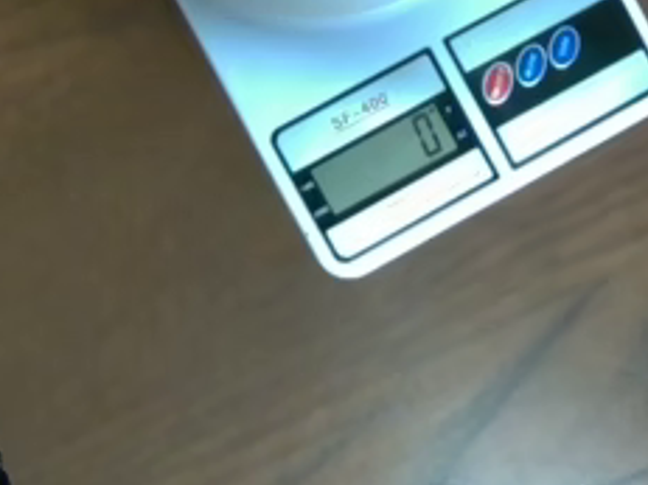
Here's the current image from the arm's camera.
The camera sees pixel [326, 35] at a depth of 332 millimetres.
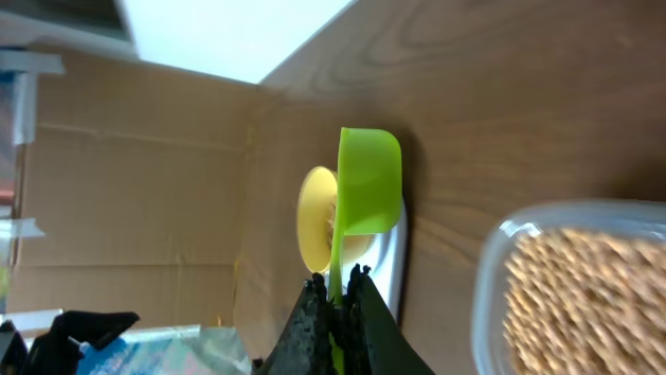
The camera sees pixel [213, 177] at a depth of 1088 millimetres.
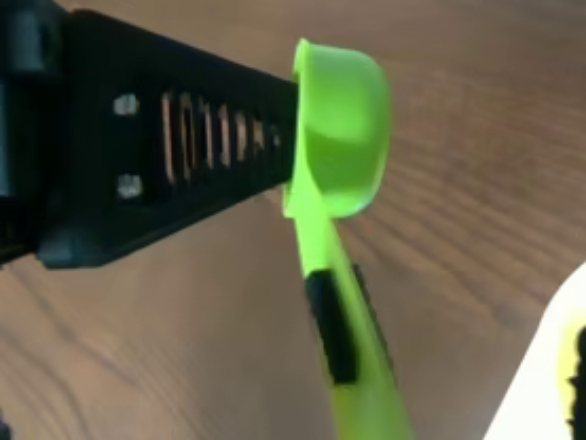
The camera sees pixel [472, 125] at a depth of 454 millimetres.
